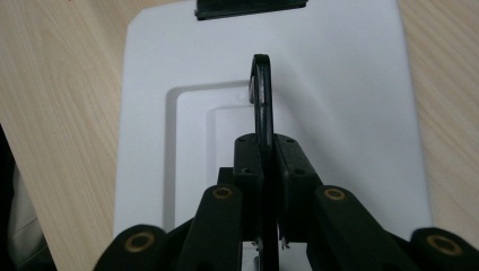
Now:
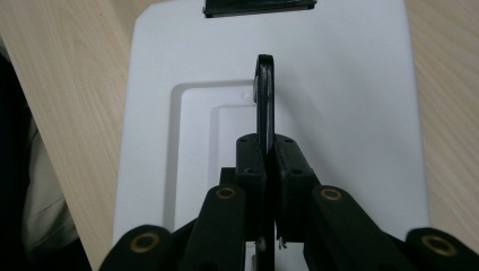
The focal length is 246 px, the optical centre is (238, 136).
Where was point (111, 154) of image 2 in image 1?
[84, 161]
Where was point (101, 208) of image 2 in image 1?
[75, 224]
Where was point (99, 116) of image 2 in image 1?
[70, 119]
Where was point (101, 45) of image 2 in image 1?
[69, 38]
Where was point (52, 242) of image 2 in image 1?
[45, 256]
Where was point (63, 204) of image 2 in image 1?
hidden
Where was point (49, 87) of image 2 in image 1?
[14, 89]
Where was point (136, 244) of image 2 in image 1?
on the gripper
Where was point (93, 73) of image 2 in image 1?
[61, 70]
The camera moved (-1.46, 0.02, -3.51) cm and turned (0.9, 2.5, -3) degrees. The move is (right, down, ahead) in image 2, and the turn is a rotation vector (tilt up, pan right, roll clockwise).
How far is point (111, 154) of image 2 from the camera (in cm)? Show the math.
Same point in image 1: (84, 161)
Lens distortion: small
Without the rotation = (84, 161) rotated by (-0.9, -2.5, 3) degrees = (67, 157)
Shift in x = 67 - 111 = -44 px
Pixels from centre = 67 - 238 = -171 px
Depth = (focal length * move right - pixels from centre * move ahead) / shift = (246 * (-1.46) - (-171) * (-3.51)) / (-44) = (-359.16 - 600.21) / (-44) = -959.37 / (-44) = 21.8 cm
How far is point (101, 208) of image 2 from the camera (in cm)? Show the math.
Same point in image 1: (75, 224)
Lens distortion: small
Without the rotation = (75, 224) rotated by (-0.9, -2.5, 3) degrees = (53, 222)
Shift in x = 53 - 101 = -48 px
Pixels from centre = 53 - 238 = -185 px
Depth = (focal length * move right - pixels from centre * move ahead) / shift = (246 * (-1.46) - (-185) * (-3.51)) / (-48) = (-359.16 - 649.35) / (-48) = -1008.51 / (-48) = 21.0 cm
